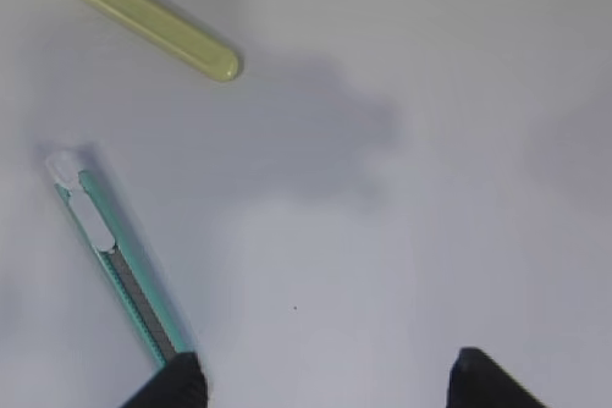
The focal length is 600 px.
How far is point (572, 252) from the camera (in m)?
0.292
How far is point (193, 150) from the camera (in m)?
0.278
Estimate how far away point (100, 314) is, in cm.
27.9
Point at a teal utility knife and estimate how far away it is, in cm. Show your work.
Location: (92, 210)
Endpoints: (100, 264), (137, 243)
Span in pixels = sqrt((137 - 100)^2 + (264 - 243)^2) = 43 px
Real span ≈ 1.9 cm
Distance = focal length * real span / span in pixels = 600 * 1.9 / 43 = 26.5 cm
